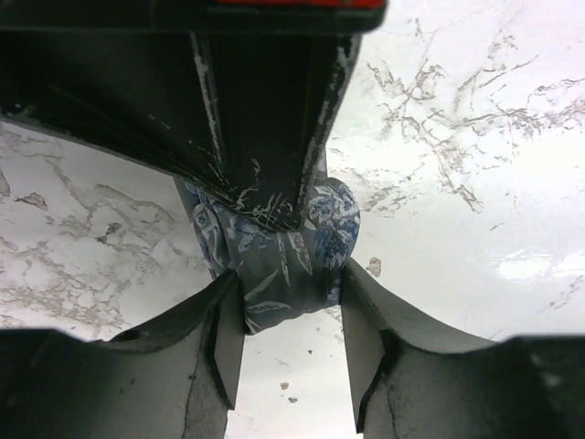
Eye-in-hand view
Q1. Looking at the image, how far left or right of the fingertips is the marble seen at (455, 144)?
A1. 71 millimeters to the right

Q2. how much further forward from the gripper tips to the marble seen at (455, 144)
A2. 44 millimeters

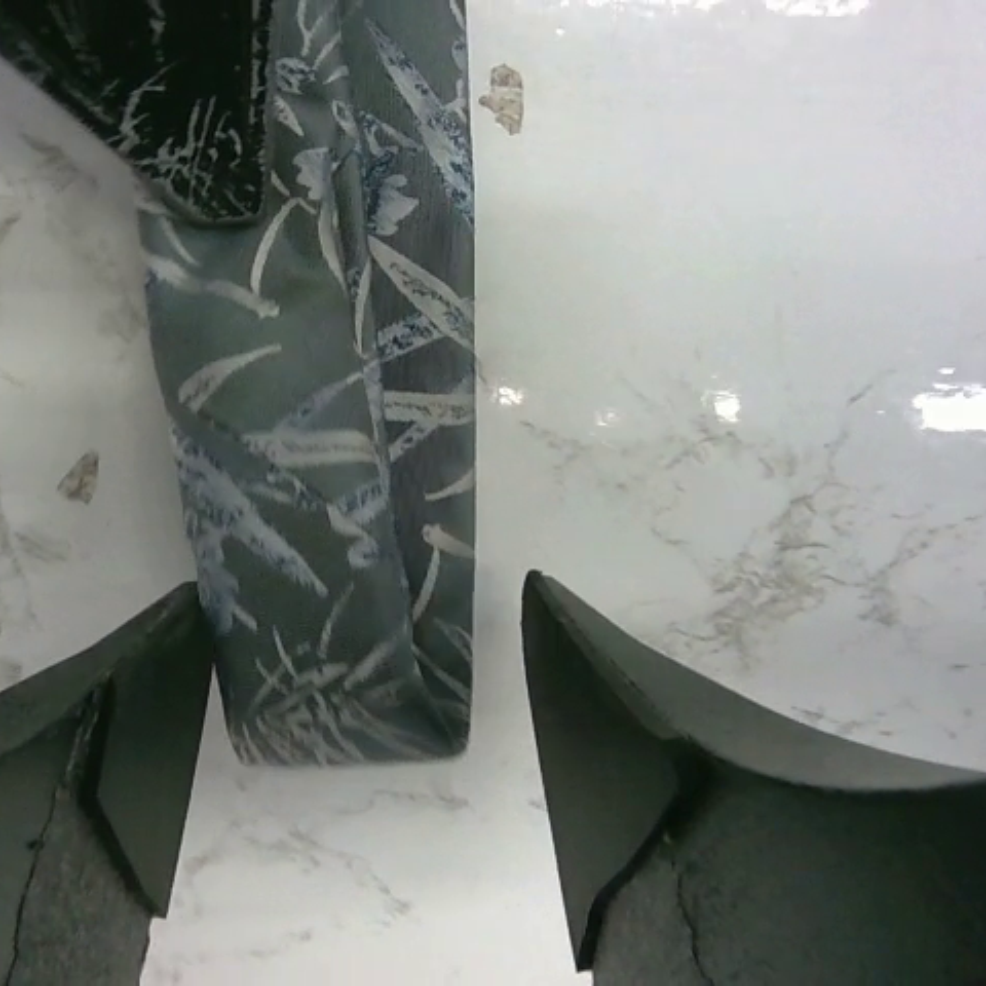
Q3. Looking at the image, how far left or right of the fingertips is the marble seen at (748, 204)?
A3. 70 millimeters to the right

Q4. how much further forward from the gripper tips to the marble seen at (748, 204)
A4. 53 millimeters

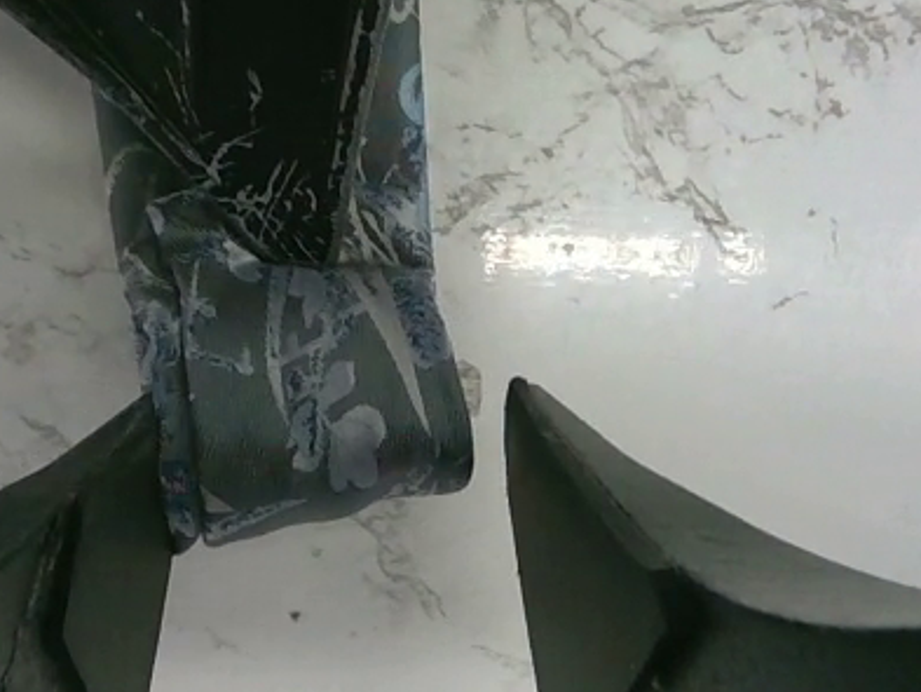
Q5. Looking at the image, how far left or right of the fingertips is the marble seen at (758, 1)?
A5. 71 millimeters to the right

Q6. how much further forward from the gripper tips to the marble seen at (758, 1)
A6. 57 millimeters

